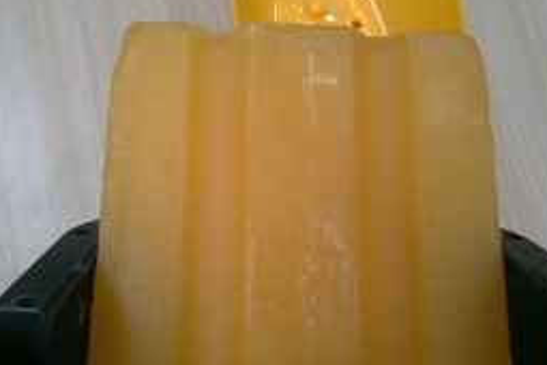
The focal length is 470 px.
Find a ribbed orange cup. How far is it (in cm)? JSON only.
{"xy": [303, 265], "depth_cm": 7.5}
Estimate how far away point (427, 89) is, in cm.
8.2
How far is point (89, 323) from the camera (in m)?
0.076
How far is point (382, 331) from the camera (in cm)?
7.5
